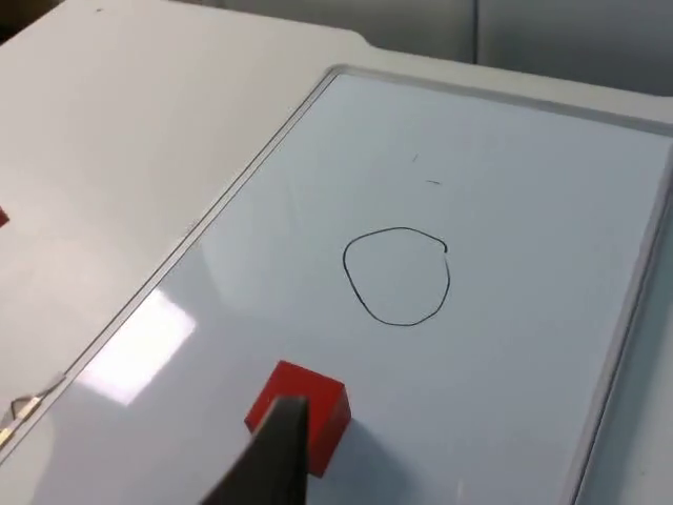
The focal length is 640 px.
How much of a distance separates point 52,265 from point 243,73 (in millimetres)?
337

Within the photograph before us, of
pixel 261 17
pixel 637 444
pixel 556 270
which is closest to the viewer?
pixel 637 444

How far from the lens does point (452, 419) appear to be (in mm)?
455

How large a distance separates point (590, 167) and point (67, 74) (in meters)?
0.658

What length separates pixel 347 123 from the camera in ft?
2.271

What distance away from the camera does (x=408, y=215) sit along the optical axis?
587 millimetres

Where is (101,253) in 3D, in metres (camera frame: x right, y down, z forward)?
(-0.224, -0.017, 0.617)

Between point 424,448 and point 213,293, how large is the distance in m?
0.229

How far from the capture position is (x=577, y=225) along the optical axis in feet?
1.818

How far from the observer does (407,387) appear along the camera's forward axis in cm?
47.4

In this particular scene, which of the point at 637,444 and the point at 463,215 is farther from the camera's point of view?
the point at 463,215

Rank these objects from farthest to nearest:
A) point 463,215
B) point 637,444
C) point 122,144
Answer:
1. point 122,144
2. point 463,215
3. point 637,444

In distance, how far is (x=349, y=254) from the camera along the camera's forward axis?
566 millimetres

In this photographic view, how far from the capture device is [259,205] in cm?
62.6

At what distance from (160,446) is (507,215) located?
0.347 meters

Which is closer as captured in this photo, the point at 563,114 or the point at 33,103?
the point at 563,114

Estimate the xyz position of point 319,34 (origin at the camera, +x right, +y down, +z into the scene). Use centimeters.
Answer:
(-2.1, -30.5, 83.1)

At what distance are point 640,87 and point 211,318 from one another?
1.815 feet

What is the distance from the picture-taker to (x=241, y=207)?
0.628 meters

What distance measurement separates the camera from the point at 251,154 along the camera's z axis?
686 mm

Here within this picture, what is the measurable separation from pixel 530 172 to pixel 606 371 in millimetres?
218

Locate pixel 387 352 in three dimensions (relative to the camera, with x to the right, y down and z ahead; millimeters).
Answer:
(40, 64, 495)

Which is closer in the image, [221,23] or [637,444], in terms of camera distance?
[637,444]
